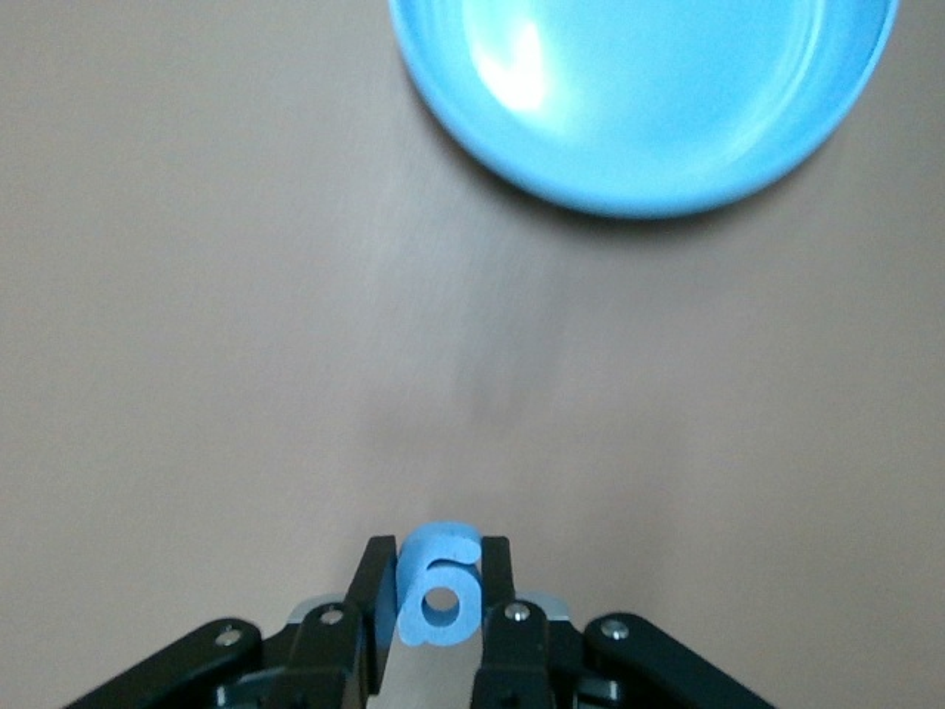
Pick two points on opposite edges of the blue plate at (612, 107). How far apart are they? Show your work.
Real size: about 15.9 cm
Edges: (431, 108), (849, 108)
Apparent size = 849 - 431 = 418 px
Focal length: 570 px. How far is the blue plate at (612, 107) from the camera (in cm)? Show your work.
Depth = focal length * real size / apparent size = 570 * 15.9 / 418 = 21.7 cm
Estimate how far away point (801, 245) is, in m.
0.241
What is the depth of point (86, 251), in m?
0.246
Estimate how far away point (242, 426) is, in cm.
24.3
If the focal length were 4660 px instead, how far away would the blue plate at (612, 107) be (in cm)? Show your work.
Depth = focal length * real size / apparent size = 4660 * 15.9 / 418 = 177.3 cm
